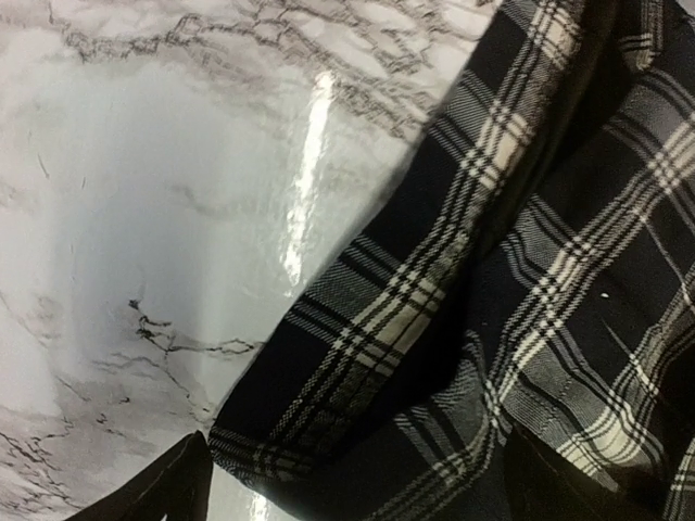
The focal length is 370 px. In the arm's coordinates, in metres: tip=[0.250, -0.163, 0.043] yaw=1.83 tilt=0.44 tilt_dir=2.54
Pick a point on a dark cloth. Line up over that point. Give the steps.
Dark cloth: pixel (471, 265)
Going straight down, the gripper lands at: (327, 406)
Gap right in the image ≈ 0.055 m
Gap up in the image ≈ 0.047 m
Image right, in the arm's axes = (cos(yaw), sin(yaw)) = (cos(1.83), sin(1.83)) = (-0.256, 0.967)
Image up, in the arm's axes = (-sin(yaw), cos(yaw)) = (-0.967, -0.256)
Move = gap right × image right + gap up × image up = 0.055 × (-0.256, 0.967) + 0.047 × (-0.967, -0.256) = (-0.060, 0.041) m
Target = tip + move = (0.250, -0.163) + (-0.060, 0.041) = (0.190, -0.122) m
Length of the move = √((-0.060)² + 0.041²) = 0.073 m
Lined up already (within 0.02 m)? 0.073 ≥ 0.02, so no
